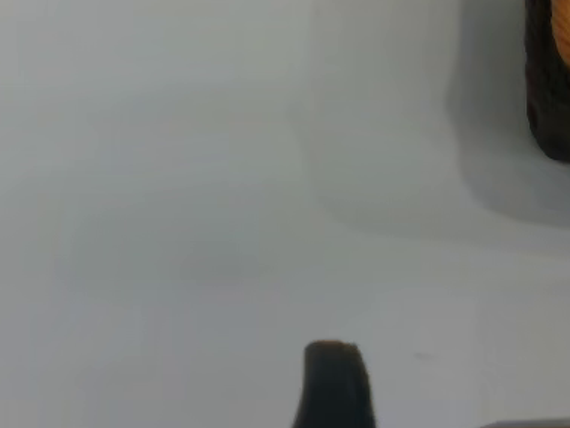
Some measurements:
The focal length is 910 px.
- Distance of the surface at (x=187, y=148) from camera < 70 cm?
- yes
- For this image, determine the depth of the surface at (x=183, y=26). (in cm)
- 57.0 cm
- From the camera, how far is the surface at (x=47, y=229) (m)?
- 0.507 m
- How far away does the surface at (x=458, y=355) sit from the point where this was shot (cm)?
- 49.2 cm
